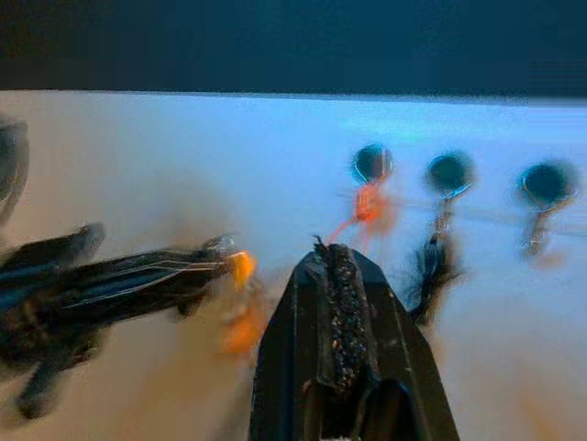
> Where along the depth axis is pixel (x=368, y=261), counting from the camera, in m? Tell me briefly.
I'd say 0.101 m.
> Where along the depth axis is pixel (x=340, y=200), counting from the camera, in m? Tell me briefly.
I'd say 0.198 m.
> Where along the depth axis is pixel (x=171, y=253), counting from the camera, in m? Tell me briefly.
I'd say 0.165 m.
